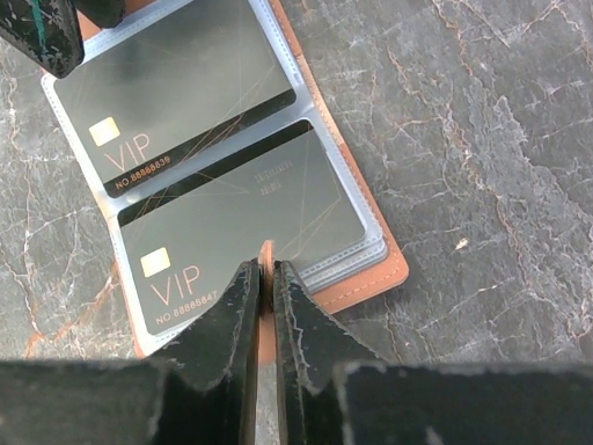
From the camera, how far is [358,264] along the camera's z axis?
175 millimetres

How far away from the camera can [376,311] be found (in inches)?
7.94

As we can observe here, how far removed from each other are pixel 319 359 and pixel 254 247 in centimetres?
10.5

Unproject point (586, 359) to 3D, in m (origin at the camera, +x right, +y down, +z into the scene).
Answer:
(0.110, 0.052, 0.195)

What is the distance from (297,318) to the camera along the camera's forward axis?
9.8cm

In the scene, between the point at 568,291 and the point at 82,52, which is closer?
the point at 82,52

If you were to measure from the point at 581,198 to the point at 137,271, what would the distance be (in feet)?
0.57

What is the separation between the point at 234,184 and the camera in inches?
7.44

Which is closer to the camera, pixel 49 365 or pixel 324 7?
pixel 49 365

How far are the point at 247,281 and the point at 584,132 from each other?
154 mm

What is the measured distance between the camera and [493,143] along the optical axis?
0.660ft

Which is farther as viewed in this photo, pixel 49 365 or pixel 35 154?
pixel 35 154

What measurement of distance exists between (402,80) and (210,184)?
0.09 meters

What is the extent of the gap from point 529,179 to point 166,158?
0.469 feet

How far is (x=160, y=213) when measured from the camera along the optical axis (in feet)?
0.63

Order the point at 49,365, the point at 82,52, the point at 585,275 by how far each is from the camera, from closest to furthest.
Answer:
the point at 49,365 < the point at 82,52 < the point at 585,275

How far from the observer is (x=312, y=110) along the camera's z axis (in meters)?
0.20

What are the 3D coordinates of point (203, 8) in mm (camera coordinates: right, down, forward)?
(-37, -85, 195)

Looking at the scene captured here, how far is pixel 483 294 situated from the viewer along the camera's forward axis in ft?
0.65

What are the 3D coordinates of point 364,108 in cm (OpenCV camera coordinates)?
(2.7, -4.7, 20.5)

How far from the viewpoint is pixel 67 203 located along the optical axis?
213 mm

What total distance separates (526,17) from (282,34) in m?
0.10

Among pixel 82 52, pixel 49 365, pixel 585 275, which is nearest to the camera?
pixel 49 365
